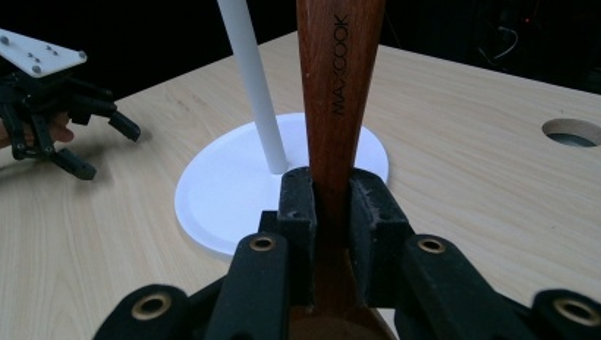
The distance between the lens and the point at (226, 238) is 0.261m.
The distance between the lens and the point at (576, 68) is 1.098m.
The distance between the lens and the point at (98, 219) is 0.321m.
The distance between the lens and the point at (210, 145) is 0.370m.
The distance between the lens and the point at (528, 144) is 0.296m.
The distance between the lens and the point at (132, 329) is 0.049m.
